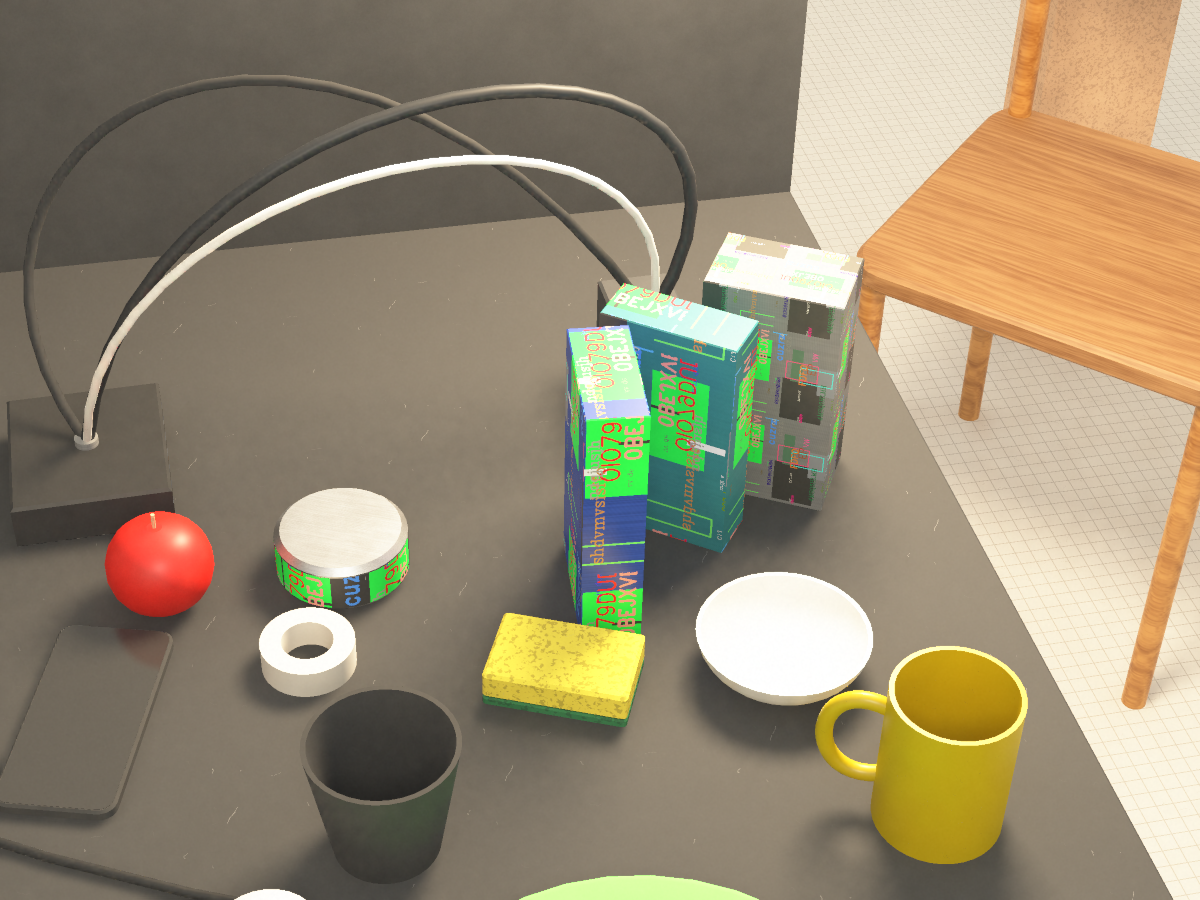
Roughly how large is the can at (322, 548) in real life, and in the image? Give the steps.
Actual span ≈ 8.3 cm
Endpoints: (275, 551), (408, 545)
Span in the image = √((408 - 275)² + (551 - 545)²) = 133 px
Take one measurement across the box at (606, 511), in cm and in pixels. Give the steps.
Actual span ≈ 18.8 cm
Endpoints: (605, 628), (609, 326)
Span in the image = √((609 - 605)² + (628 - 326)²) = 302 px
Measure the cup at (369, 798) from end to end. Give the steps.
Actual span ≈ 10.5 cm
Endpoints: (353, 875), (393, 686)
Span in the image = √((393 - 353)² + (875 - 686)²) = 193 px
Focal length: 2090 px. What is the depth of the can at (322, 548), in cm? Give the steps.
Depth = focal length · actual span / span in the image = 2090 · 8.3 / 133 = 130.4 cm
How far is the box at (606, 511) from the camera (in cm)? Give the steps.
Depth = focal length · actual span / span in the image = 2090 · 18.8 / 302 = 130.1 cm
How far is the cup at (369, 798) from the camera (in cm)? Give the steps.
Depth = focal length · actual span / span in the image = 2090 · 10.5 / 193 = 113.7 cm
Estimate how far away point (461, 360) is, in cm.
152.2
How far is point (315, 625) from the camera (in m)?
1.281
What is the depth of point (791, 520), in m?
1.392
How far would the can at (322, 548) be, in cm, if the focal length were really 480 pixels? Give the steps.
Depth = focal length · actual span / span in the image = 480 · 8.3 / 133 = 30.0 cm
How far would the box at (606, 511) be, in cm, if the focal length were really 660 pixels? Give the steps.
Depth = focal length · actual span / span in the image = 660 · 18.8 / 302 = 41.1 cm
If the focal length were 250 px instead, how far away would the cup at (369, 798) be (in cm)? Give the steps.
Depth = focal length · actual span / span in the image = 250 · 10.5 / 193 = 13.6 cm
